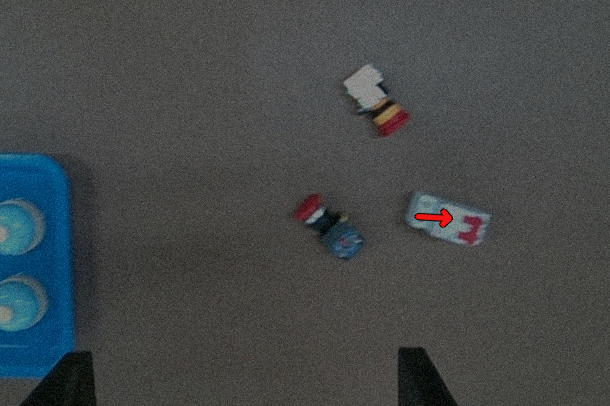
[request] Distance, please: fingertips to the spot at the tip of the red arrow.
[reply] 16.2 inches
